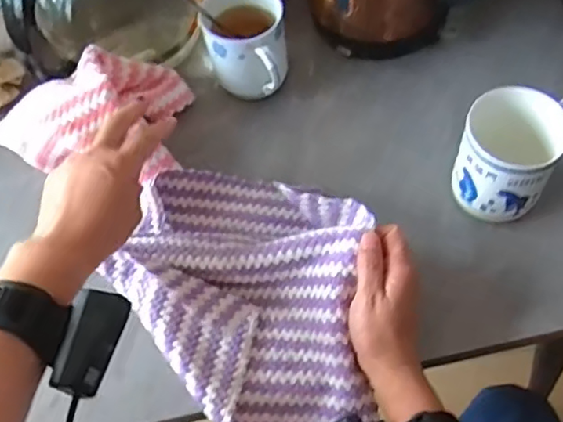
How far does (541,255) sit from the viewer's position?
0.509m

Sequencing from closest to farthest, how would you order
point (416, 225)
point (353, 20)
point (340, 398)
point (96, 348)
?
point (96, 348) → point (340, 398) → point (416, 225) → point (353, 20)

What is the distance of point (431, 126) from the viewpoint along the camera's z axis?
1.966ft

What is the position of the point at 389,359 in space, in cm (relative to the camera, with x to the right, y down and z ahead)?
(8.1, 11.2, 42.1)

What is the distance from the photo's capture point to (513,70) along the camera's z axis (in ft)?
2.039

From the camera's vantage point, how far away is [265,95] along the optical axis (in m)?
0.624

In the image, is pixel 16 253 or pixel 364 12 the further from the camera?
pixel 364 12

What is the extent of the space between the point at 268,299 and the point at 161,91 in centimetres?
24.9

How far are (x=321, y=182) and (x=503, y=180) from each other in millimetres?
182

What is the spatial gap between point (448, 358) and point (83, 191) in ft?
1.064

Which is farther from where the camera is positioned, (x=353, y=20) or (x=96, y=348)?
(x=353, y=20)

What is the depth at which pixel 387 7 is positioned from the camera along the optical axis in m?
0.588

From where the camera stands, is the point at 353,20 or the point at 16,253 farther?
the point at 353,20

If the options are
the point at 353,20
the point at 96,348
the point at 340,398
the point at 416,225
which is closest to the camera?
the point at 96,348

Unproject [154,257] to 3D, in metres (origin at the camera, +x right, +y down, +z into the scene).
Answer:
(-0.111, 0.042, 0.520)

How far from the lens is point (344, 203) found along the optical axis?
0.486m

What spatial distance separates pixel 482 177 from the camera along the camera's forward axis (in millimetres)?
478

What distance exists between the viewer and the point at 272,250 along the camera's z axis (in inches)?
19.19

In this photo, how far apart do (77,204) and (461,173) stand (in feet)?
1.059

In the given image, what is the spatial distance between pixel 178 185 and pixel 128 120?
0.272ft

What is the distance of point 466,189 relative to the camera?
51.3cm

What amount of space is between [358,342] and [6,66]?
1.550ft

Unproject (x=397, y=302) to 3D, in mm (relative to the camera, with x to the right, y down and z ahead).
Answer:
(89, 70, 429)
